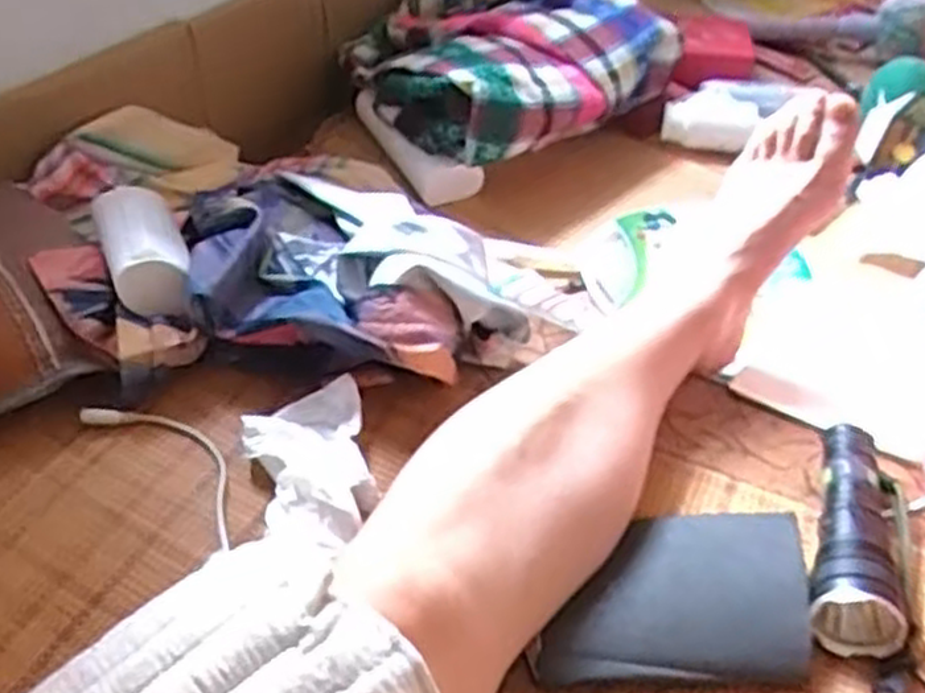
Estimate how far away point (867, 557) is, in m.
0.531
